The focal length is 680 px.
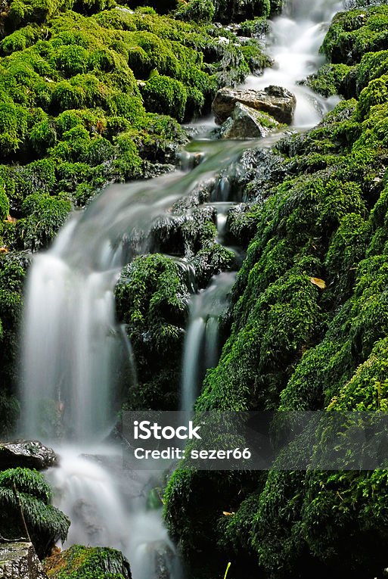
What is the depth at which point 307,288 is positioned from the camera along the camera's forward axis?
4455 millimetres

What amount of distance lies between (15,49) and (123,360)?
573 centimetres

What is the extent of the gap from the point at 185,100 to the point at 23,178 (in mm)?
3373

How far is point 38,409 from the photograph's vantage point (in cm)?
606

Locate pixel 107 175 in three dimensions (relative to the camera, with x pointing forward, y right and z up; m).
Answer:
(8.28, -1.05, 1.38)

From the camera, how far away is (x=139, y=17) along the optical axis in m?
11.5

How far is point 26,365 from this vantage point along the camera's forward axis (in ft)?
20.4

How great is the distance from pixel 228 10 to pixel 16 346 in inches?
368

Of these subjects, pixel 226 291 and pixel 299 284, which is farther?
pixel 226 291

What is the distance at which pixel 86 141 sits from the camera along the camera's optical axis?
8606mm

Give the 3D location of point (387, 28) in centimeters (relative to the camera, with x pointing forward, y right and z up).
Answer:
(1137, 315, 425)

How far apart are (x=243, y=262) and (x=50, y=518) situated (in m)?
2.49

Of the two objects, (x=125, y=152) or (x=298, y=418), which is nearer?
(x=298, y=418)

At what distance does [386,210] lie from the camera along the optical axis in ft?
14.2

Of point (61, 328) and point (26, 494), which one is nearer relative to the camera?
point (26, 494)

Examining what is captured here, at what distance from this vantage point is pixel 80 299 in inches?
251

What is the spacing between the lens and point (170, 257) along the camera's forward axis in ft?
21.6

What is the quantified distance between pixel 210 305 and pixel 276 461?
233 cm

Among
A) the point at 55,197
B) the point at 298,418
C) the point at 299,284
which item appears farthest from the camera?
the point at 55,197

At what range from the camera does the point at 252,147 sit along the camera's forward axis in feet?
28.0

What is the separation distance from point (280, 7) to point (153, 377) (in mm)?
10330

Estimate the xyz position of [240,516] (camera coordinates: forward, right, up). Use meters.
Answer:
(3.86, 0.27, -1.29)

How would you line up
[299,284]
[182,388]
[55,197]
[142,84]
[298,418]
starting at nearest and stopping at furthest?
[298,418]
[299,284]
[182,388]
[55,197]
[142,84]
